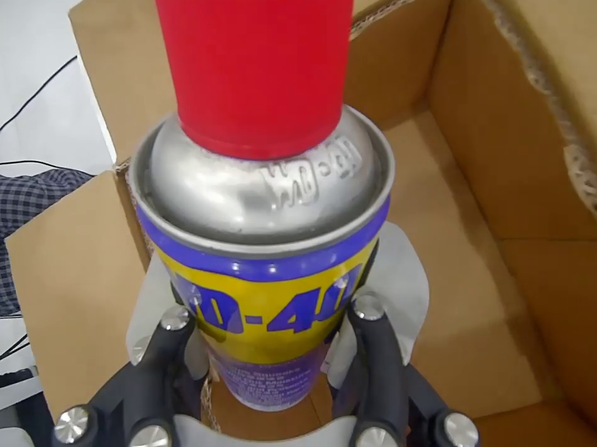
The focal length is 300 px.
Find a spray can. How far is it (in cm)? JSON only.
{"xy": [263, 187], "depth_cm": 6.1}
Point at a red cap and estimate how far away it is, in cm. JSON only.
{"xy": [252, 43], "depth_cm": 4.6}
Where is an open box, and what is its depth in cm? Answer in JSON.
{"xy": [513, 143], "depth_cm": 16.0}
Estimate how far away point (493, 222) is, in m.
0.236
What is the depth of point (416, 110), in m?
0.268
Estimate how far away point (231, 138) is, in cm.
5.9
